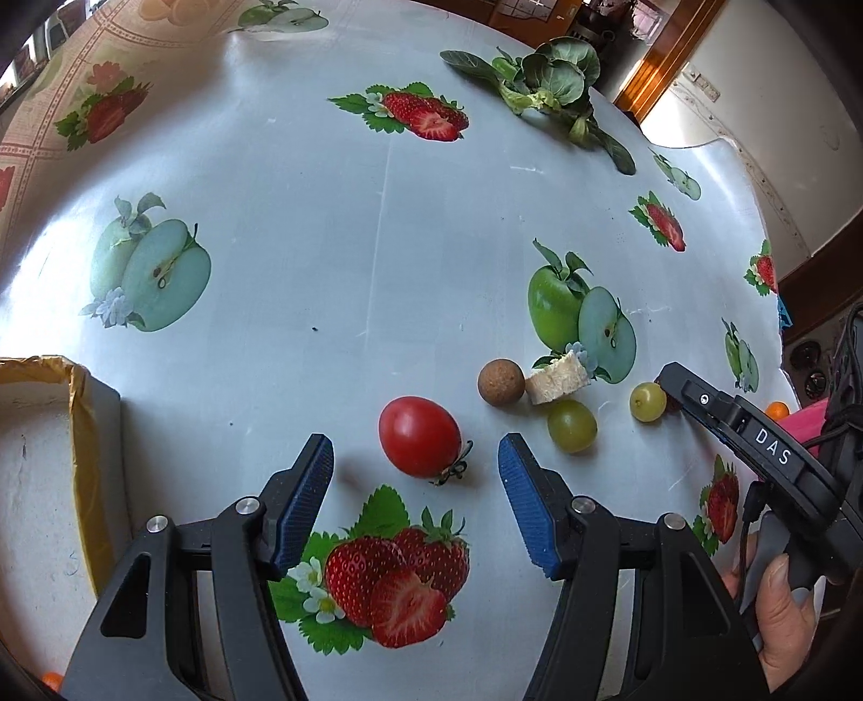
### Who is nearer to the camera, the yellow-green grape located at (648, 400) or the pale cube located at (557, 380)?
the pale cube

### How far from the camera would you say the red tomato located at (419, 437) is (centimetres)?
11.5 cm

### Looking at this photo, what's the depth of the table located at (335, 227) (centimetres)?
15.3 cm

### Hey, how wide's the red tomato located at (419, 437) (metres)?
0.033 m

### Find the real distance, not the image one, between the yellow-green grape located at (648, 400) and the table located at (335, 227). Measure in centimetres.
19.8 cm

